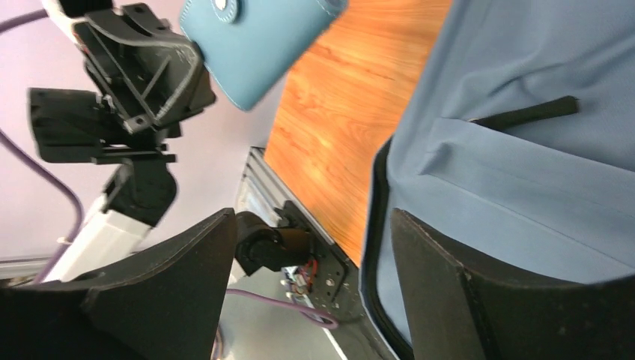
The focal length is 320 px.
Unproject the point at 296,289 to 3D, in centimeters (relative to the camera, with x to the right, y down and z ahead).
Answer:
(-3.1, 19.3, 55.5)

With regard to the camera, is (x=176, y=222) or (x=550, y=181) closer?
(x=550, y=181)

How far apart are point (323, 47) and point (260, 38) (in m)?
0.404

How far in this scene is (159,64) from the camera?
23.8 centimetres

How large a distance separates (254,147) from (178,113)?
50.2 cm

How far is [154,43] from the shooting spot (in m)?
0.224

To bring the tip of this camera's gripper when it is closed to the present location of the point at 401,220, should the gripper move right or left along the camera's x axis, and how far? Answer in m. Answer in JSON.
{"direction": "right", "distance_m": 0.042}

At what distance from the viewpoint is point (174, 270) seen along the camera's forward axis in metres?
0.085

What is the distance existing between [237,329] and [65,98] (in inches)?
25.90

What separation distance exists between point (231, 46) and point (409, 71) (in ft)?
0.909

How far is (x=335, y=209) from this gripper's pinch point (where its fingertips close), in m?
0.360

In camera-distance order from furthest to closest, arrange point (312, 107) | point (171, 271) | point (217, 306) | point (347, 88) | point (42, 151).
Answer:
point (312, 107)
point (347, 88)
point (42, 151)
point (217, 306)
point (171, 271)

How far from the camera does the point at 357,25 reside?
486 mm

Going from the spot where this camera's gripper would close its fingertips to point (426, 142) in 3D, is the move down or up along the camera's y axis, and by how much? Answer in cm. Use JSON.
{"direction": "up", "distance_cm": 4.3}

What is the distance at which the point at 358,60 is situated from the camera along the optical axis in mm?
481

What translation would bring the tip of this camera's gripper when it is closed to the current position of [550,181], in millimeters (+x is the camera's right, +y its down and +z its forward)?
(128, -16, 14)

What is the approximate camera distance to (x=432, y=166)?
9.12 inches

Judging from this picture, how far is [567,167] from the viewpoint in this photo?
15.5 centimetres

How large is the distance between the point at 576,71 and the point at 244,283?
73.4cm

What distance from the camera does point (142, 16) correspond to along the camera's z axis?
0.263 metres

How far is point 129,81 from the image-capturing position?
0.252 meters

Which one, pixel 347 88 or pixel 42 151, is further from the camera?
pixel 347 88

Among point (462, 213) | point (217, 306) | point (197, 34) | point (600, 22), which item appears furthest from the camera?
point (462, 213)

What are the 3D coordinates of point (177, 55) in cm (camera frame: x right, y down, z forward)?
(-9.4, -8.4, 21.9)

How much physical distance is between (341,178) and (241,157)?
0.338 meters

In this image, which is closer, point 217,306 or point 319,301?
point 217,306

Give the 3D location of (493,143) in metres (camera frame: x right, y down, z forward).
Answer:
(0.100, -0.019, 0.177)
